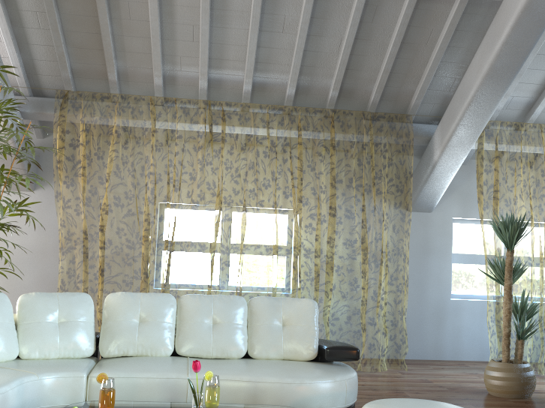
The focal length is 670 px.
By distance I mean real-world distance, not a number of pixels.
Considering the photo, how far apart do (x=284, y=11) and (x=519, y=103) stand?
2.72m

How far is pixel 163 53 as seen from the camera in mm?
6141

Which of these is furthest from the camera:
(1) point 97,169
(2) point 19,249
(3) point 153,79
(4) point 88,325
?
(1) point 97,169

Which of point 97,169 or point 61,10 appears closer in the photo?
point 61,10

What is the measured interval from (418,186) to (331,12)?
7.56 ft

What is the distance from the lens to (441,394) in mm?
5483

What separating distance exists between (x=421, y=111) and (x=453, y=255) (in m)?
1.83

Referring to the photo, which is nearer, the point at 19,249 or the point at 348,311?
the point at 19,249

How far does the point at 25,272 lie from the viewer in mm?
7067

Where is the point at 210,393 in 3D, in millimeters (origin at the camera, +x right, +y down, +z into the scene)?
(-307, 943, 3342)

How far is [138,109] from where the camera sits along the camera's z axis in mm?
12605

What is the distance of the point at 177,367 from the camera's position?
408 cm

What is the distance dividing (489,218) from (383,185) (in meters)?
2.43

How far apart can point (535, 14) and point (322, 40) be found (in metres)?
1.86

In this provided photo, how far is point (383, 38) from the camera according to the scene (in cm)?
596

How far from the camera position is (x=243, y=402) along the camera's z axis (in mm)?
3941

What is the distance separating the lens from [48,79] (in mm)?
6452

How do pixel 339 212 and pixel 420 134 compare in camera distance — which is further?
pixel 339 212

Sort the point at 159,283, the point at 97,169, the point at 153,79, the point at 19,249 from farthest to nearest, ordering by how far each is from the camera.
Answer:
the point at 97,169 > the point at 159,283 > the point at 19,249 > the point at 153,79

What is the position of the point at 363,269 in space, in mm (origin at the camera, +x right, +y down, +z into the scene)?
(2215, 1592, 16115)

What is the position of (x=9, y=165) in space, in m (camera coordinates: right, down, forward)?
(-2.61, -0.39, 6.70)

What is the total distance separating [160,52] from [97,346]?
2.79m

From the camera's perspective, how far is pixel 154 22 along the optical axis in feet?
18.8
